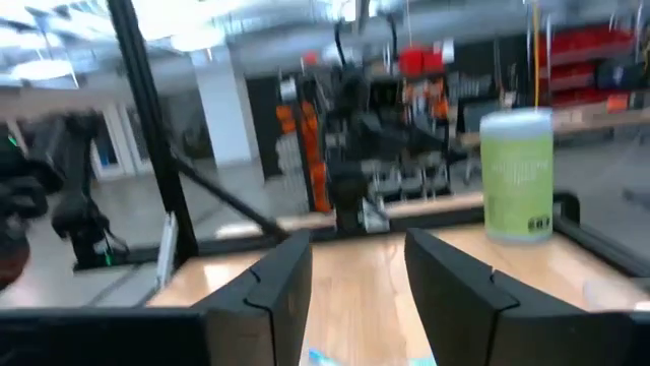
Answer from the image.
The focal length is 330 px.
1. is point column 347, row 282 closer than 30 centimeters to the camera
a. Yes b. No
b
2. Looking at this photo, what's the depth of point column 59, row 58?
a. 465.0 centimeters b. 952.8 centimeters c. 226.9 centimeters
a
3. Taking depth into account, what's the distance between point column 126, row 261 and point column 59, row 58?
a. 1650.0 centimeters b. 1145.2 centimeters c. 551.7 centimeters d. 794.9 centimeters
c
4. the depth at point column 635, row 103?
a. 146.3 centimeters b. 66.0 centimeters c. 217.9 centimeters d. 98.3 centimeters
c
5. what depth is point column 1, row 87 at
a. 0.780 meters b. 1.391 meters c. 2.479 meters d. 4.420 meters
d
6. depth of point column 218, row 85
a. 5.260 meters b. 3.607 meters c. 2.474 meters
a
